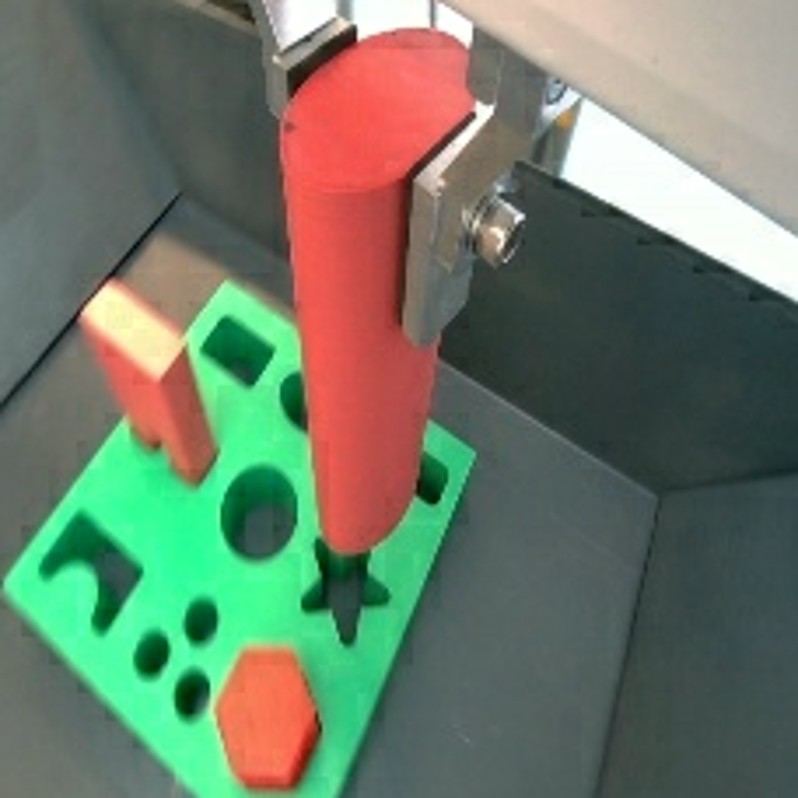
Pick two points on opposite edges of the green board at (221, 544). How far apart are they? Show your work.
Physical size ≈ 23.0 cm
Opposite edges: (94, 456), (393, 664)
Size in pixels = sqrt((393 - 94)^2 + (664 - 456)^2) = 364 px
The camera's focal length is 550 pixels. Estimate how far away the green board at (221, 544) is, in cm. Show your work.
Depth = focal length * physical size / size in pixels = 550 * 23.0 / 364 = 34.8 cm
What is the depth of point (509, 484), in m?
0.435
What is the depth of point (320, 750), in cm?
30.8
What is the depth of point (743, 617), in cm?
33.7
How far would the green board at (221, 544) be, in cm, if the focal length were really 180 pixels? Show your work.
Depth = focal length * physical size / size in pixels = 180 * 23.0 / 364 = 11.4 cm
